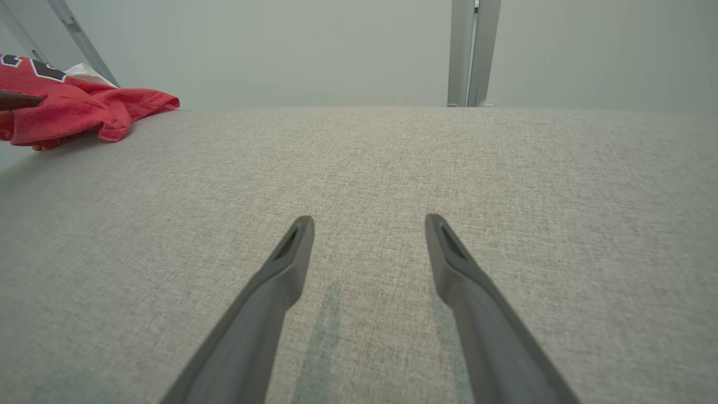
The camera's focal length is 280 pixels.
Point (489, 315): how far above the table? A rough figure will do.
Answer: around 2 in
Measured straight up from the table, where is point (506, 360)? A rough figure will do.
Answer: around 2 in
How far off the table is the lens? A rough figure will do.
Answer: around 5 in
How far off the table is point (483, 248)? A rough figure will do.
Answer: around 0 in
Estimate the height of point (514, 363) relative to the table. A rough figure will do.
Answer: around 2 in
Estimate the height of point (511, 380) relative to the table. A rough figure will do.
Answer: around 2 in
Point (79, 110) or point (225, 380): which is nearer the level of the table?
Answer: point (79, 110)
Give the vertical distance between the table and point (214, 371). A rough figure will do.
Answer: around 2 in
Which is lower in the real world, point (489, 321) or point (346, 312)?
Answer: point (346, 312)
